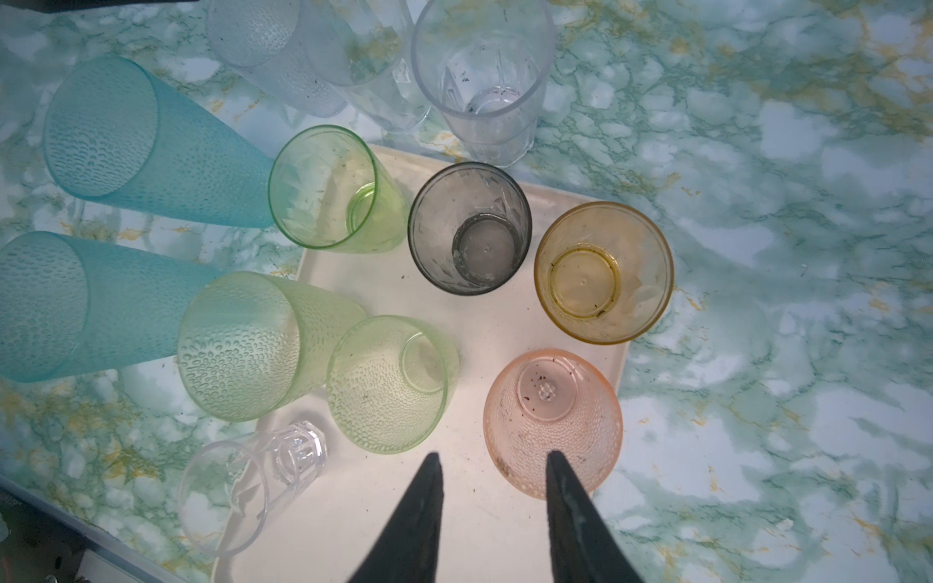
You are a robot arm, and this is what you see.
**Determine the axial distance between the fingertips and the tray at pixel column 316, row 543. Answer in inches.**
Something like 3.5 inches.

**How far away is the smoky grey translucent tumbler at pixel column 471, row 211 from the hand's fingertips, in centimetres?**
Estimated at 19.1 centimetres.

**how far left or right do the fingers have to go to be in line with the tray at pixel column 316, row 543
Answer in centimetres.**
Roughly 14.3 centimetres to the left for the tray at pixel column 316, row 543.

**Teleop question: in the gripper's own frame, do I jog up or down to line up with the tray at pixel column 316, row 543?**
To aim directly at the tray at pixel column 316, row 543, the end effector must shift, in its own frame, down.

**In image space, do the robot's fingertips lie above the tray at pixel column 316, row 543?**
Yes.

